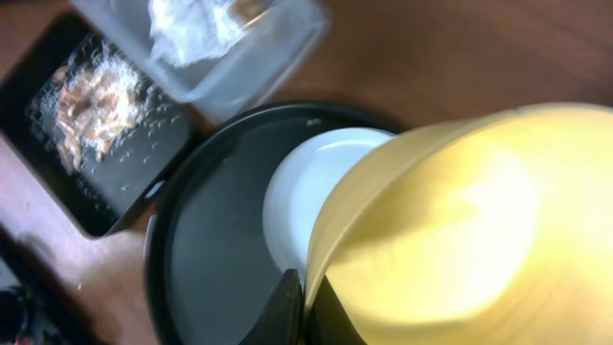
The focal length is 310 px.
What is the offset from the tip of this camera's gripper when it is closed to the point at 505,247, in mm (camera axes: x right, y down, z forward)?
(86, -3, 36)

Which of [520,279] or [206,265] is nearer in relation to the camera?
[520,279]

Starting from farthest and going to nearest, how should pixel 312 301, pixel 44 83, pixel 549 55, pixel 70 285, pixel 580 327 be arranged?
pixel 44 83 > pixel 70 285 > pixel 549 55 > pixel 580 327 > pixel 312 301

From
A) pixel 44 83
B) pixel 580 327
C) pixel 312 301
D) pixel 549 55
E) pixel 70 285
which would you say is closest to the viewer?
pixel 312 301

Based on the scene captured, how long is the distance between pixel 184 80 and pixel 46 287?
33.4cm

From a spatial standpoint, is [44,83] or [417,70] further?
[44,83]

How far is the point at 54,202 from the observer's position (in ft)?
1.408

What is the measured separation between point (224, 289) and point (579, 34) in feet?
1.592

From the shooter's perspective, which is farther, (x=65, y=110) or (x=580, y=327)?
(x=65, y=110)

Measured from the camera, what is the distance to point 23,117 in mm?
450

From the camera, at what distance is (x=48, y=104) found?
44.5 centimetres

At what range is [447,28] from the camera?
14.24 inches

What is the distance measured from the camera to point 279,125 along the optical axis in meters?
0.381

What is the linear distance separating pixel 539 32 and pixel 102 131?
555mm

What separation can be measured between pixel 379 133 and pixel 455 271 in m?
0.224

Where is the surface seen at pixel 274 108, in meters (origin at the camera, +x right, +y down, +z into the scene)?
(-0.035, -0.075, 0.370)

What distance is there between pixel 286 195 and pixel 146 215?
189 millimetres

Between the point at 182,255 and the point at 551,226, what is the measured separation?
0.365 metres

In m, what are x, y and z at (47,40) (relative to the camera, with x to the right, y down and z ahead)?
(-0.367, -0.188, 0.441)

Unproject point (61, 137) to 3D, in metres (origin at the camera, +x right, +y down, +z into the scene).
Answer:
(-0.342, -0.048, 0.436)

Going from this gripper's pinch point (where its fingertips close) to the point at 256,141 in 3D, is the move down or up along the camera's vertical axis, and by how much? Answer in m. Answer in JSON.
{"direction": "up", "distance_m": 0.072}

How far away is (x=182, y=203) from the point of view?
0.389 meters

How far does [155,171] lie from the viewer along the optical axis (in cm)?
40.4

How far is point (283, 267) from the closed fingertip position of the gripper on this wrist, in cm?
25.5

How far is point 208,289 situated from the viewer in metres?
0.367

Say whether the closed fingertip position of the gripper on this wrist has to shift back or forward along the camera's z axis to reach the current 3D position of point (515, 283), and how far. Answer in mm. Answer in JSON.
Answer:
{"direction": "forward", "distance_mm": 38}

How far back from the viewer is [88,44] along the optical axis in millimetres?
446
